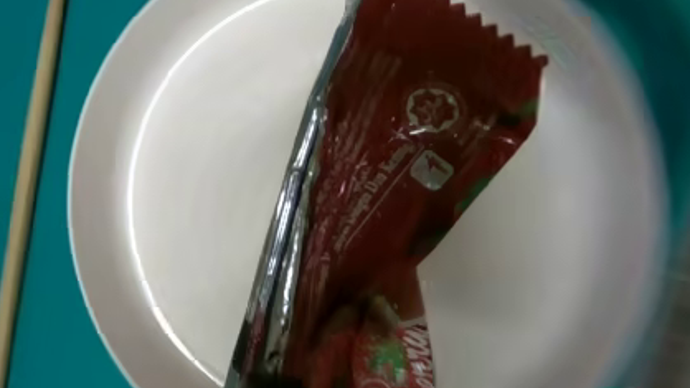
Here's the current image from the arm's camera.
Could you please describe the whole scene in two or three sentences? A shiny dark red packet with a zigzag edge is in front of a round white dish. The dish is on a teal surface, and a thin, light brown stick runs along the left side of the view.
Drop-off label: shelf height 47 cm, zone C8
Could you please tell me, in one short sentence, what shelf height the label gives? The label gives a shelf height of 47 cm.
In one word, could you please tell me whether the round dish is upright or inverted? Upright
How far is the spot at pixel (642, 217) from the large white plate @ (174, 194)? I need it in centimeters. Digits only. 15.1
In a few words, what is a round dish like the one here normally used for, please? Holding or serving food
Who's farther from the camera here, the spot at pixel (40, 123) or the spot at pixel (644, 223)? spot at pixel (40, 123)
